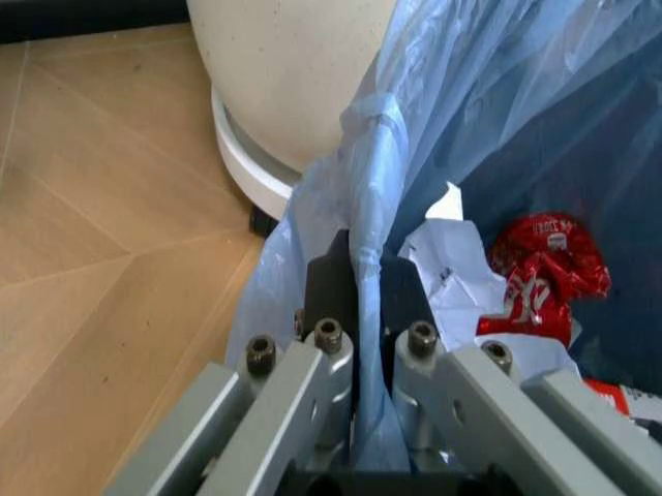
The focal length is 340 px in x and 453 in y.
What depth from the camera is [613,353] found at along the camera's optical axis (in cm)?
22.5

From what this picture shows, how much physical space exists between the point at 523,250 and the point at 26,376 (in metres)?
0.57

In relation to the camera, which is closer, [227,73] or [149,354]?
[227,73]

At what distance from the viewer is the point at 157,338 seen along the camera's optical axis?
1.523 ft

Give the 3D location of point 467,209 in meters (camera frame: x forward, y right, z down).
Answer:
(0.233, 0.096, -0.020)

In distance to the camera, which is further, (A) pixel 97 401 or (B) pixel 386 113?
(A) pixel 97 401

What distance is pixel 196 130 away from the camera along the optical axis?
0.62 m

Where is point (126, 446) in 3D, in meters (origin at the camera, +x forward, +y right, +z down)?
(0.410, -0.248, 0.183)

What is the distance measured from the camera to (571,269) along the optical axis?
8.15 inches

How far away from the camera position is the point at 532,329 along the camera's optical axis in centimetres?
20.8

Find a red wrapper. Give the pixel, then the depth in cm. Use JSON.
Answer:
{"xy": [543, 270], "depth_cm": 21.3}

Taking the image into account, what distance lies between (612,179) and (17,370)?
2.084ft

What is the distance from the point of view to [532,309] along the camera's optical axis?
0.21m

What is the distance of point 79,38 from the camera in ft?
2.30

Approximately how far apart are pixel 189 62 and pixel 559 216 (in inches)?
27.91

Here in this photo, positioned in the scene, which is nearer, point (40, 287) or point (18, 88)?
point (40, 287)

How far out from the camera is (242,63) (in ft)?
1.12

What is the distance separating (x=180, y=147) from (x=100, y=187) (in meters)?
0.14
